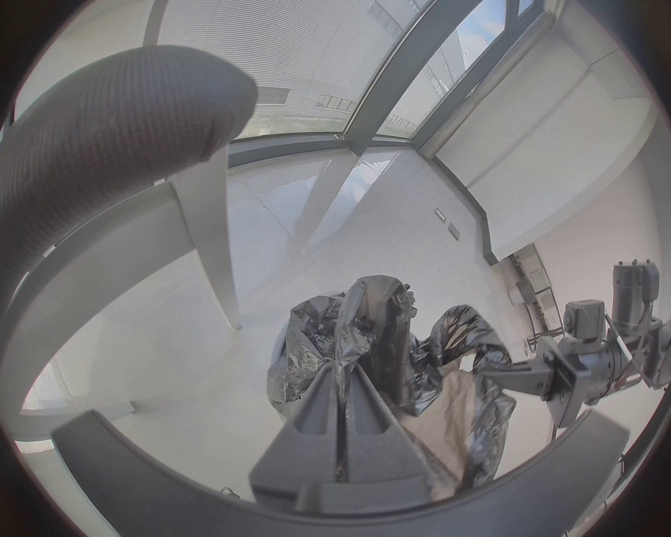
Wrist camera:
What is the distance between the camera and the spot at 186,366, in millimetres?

I'd say 297 millimetres.

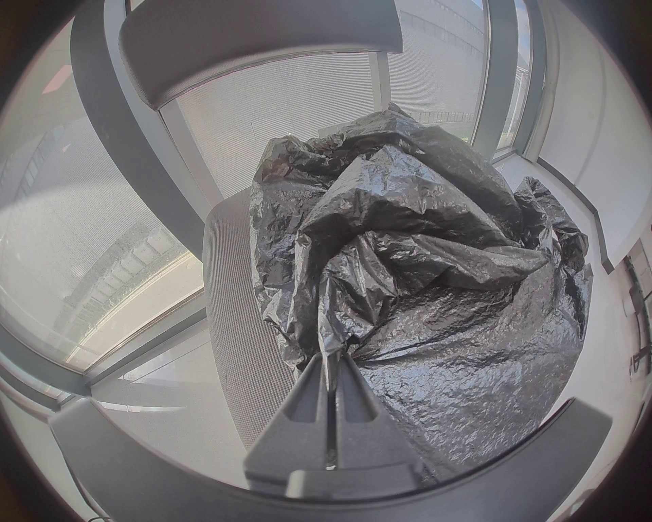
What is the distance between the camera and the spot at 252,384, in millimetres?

I'd say 95 millimetres.

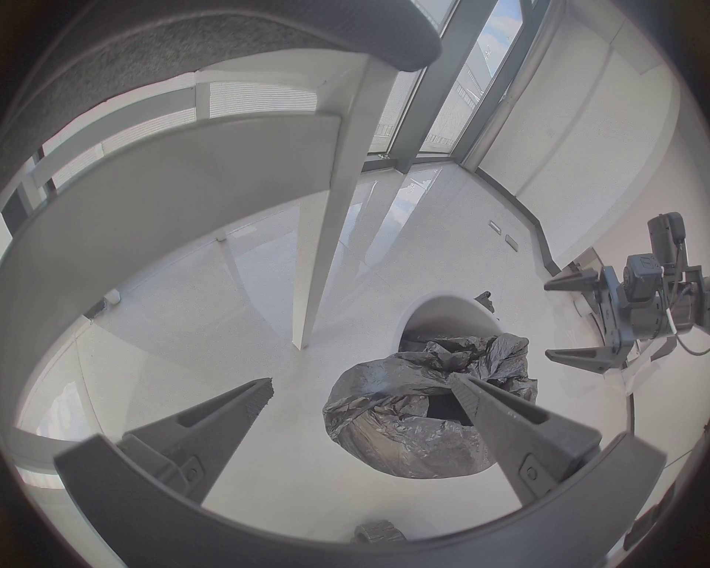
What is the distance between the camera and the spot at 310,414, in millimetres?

I'd say 347 millimetres.

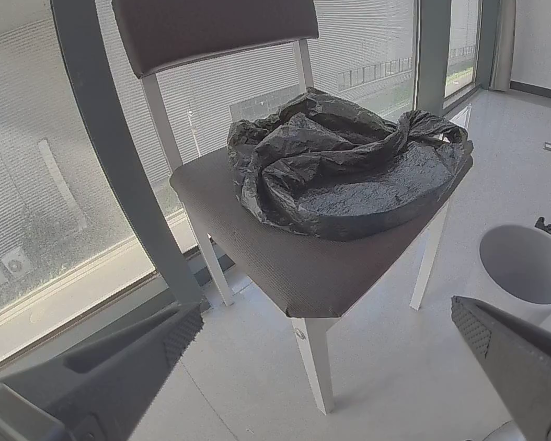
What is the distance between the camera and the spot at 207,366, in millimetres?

I'd say 653 millimetres.

